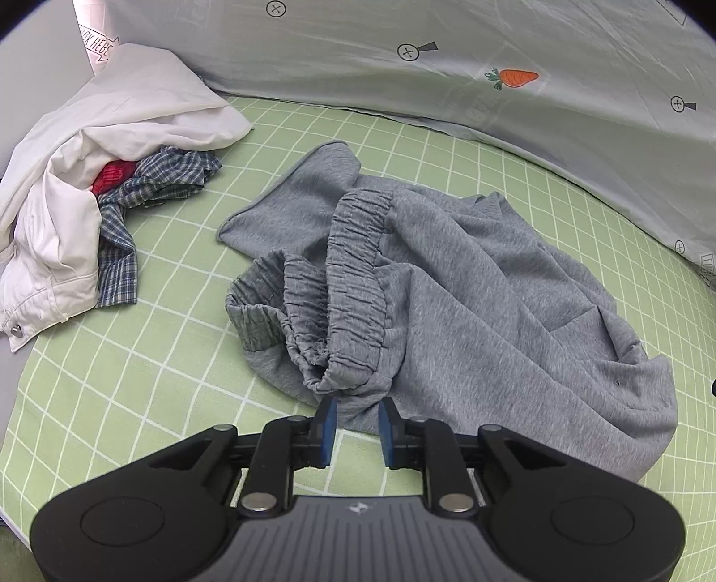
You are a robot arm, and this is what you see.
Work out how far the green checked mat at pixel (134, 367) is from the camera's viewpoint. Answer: 23.9 cm.
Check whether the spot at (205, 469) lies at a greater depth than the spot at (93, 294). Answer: Nope.
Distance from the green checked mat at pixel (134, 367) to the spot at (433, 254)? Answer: 26.6 cm.
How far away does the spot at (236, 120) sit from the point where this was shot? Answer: 35.5 cm.
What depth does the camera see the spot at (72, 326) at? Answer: 24.2 cm.
